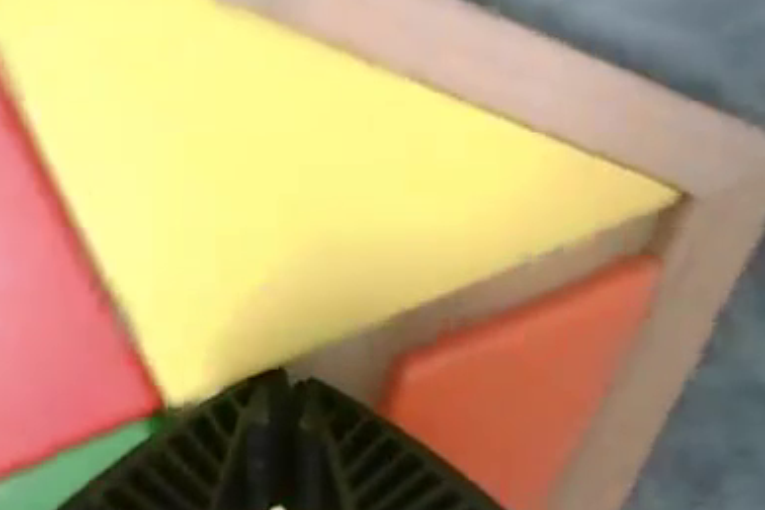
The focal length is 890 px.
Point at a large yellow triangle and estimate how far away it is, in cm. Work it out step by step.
Location: (273, 194)
Edges: (153, 371), (296, 35)
Apparent size = sqrt((296 - 153)**2 + (371 - 35)**2) = 365 px
Physical size ~ 5.0 cm
Distance = focal length * physical size / apparent size = 890 * 5.0 / 365 = 12.2 cm
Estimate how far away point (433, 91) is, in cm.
11.5
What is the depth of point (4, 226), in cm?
11.8
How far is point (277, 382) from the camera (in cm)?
12.7
